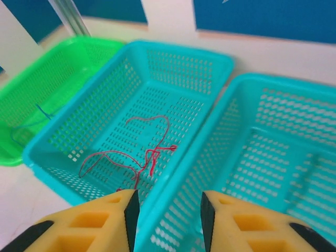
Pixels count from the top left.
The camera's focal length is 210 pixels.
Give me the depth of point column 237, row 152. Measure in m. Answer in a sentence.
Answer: Seen from the camera, point column 237, row 152 lies at a depth of 0.376 m.
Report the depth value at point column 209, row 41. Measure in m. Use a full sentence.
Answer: The camera's distance to point column 209, row 41 comes out to 0.425 m.
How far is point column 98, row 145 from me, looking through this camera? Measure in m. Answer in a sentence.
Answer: From where the picture was taken, point column 98, row 145 is about 0.458 m away.
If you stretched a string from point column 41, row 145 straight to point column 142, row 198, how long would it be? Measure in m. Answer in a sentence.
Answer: The segment joining point column 41, row 145 and point column 142, row 198 has a length of 0.206 m.
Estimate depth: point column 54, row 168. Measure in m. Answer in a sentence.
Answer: In camera coordinates, point column 54, row 168 has a depth of 0.369 m.
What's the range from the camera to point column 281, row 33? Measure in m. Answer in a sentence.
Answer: The range from the camera to point column 281, row 33 is 0.336 m.
